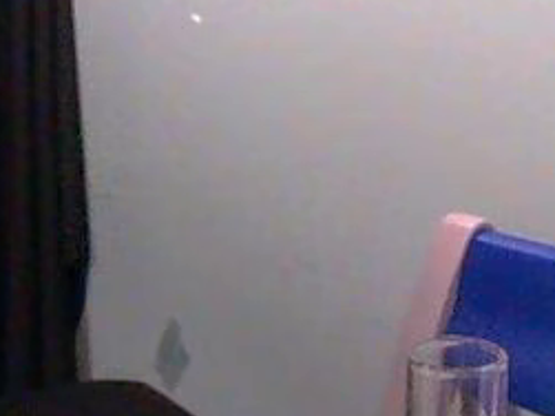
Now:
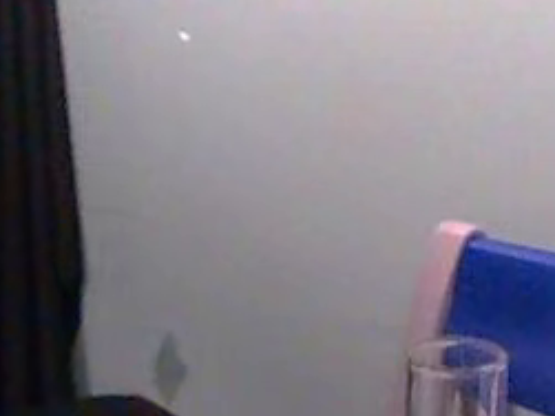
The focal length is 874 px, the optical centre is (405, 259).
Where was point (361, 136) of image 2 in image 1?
[370, 125]
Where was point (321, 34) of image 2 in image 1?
[333, 20]
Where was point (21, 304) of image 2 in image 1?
[22, 286]
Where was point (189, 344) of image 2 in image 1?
[189, 332]
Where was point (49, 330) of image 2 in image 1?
[51, 314]
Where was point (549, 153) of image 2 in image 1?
out of view
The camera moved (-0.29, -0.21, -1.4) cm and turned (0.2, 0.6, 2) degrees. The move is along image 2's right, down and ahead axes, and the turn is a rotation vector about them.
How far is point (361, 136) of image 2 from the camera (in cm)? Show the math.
Match in image 1: (370, 125)
Lens distortion: small
Without the rotation = (370, 125) rotated by (-0.2, -0.6, -2) degrees = (356, 130)
Shift in y = 130 - 136 = -6 px, too small to triangulate
Depth by eye ≈ 62.7 cm
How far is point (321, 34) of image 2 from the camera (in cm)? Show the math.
Match in image 1: (333, 20)
Lens distortion: small
Without the rotation = (333, 20) rotated by (-0.2, -0.6, -2) degrees = (316, 26)
Shift in y = 26 - 34 = -8 px, too small to triangulate
Depth by eye ≈ 64.2 cm
